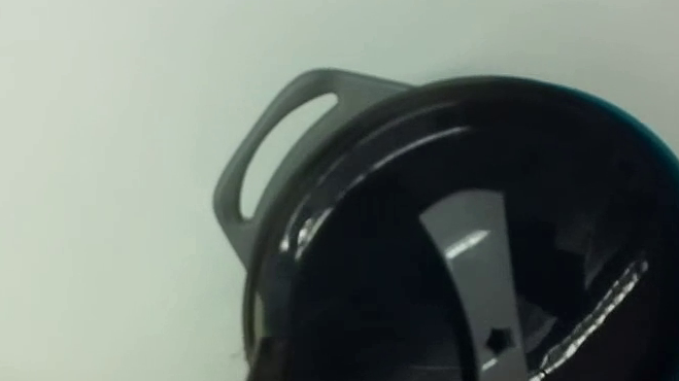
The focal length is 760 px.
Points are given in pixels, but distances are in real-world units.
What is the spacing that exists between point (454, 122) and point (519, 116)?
1.5 cm

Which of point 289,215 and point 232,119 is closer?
point 289,215

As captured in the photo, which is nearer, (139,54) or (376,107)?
(376,107)

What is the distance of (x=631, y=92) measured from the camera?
0.26 m

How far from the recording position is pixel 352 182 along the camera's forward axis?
171 mm

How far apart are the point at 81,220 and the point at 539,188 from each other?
0.17 m

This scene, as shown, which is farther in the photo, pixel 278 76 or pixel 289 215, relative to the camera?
pixel 278 76

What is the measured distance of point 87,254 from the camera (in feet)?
0.88

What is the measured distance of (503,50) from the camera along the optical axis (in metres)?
0.26

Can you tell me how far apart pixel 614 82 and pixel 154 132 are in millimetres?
158

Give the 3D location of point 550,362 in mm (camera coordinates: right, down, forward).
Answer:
(51, 42, 180)

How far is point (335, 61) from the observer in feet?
0.85

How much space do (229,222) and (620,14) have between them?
15.7 cm

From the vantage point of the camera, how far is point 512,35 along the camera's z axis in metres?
0.26

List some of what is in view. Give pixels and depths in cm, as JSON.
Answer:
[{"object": "glossy dark lid", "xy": [386, 293], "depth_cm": 17.2}]

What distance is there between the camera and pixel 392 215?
17.1 cm

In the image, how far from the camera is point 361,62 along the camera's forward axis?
10.22 inches

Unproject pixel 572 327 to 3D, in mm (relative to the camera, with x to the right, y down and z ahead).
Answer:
(56, 33, 179)
